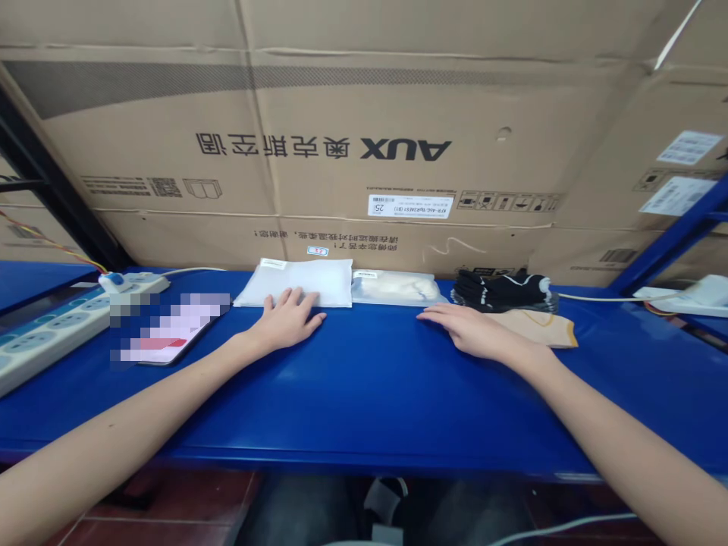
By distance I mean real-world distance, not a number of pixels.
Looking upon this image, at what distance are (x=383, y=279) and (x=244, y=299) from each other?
0.864ft

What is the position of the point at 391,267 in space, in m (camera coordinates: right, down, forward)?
(0.060, -0.015, 0.539)

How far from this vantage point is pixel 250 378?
0.288 meters

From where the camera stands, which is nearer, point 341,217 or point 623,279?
point 341,217

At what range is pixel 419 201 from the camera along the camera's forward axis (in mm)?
423

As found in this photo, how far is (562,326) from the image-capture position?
38.3 centimetres

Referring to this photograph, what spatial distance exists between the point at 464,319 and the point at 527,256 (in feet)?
1.054

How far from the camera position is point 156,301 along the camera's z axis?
0.466 m

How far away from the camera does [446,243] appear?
491mm

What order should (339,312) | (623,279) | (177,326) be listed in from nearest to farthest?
(339,312) < (177,326) < (623,279)

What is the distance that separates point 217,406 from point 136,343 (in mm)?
173

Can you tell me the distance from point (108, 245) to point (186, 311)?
25.8 centimetres

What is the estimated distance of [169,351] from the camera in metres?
0.327

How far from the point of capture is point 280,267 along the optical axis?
493 mm

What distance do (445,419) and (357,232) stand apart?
398mm

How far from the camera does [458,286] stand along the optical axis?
45.3 cm

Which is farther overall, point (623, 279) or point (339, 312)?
point (623, 279)

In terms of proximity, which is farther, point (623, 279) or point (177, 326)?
point (623, 279)

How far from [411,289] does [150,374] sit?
0.420m

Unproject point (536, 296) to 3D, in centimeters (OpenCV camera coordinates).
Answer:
(32.1, 5.8, 45.9)

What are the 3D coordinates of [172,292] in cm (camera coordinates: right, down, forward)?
(-39.2, 5.3, 49.1)

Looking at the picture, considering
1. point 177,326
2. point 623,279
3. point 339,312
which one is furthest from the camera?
point 623,279

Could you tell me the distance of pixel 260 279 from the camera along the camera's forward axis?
48.1cm
